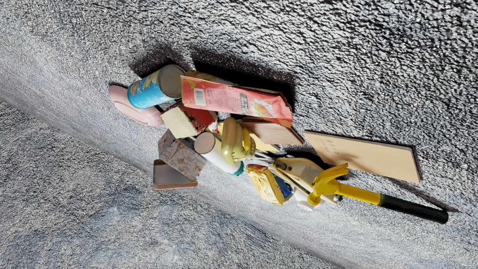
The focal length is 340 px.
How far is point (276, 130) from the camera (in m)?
0.756
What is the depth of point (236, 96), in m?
0.607
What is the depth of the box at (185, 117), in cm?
82.2
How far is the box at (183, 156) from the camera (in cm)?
106.7
